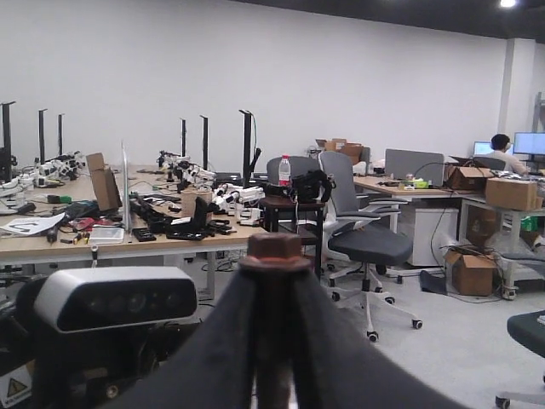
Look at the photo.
Tell me how far into the scene pixel <169, 158> sits, measured from the camera. Answer in centimetres. Leave out the unit. 354
Please tell me the depth of pixel <219, 328> as seen from the camera. Answer in centimetres. Leave out the unit. 8
How far does the camera sit from pixel <501, 279>, in centimetres? Leave out the unit. 299
